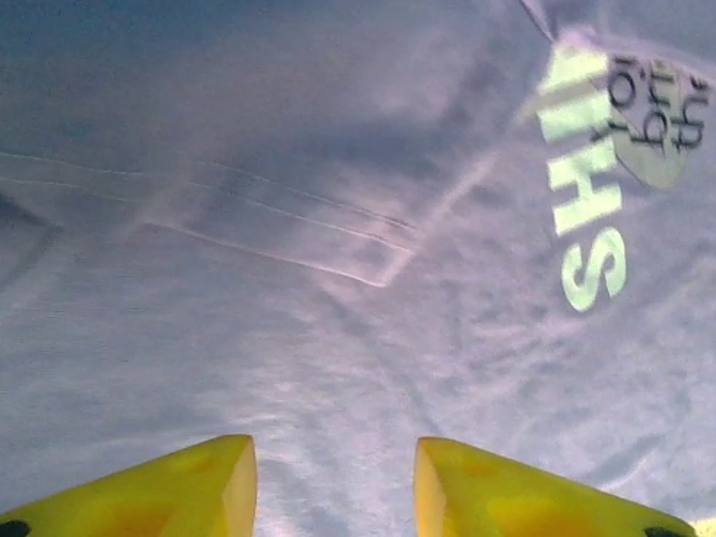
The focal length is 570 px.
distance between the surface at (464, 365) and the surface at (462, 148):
74 millimetres
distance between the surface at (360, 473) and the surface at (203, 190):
107 millimetres
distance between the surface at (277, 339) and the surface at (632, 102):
156 millimetres
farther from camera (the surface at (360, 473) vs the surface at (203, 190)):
the surface at (360, 473)
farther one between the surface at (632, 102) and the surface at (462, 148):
the surface at (632, 102)
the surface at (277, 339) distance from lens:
166 millimetres
